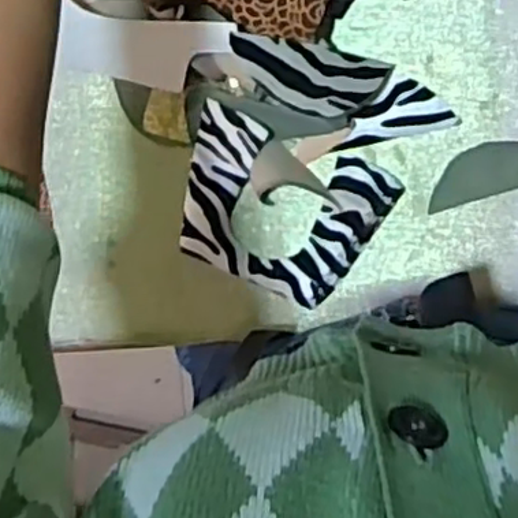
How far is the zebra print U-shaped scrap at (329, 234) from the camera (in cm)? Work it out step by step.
Opposite edges: (202, 106), (402, 196)
Actual span ≈ 16.4 cm
Span in the image = √((402 - 202)² + (196 - 106)²) = 219 px
Focal length ≈ 850 px
Depth = focal length × actual span / span in the image = 850 × 16.4 / 219 = 63.7 cm
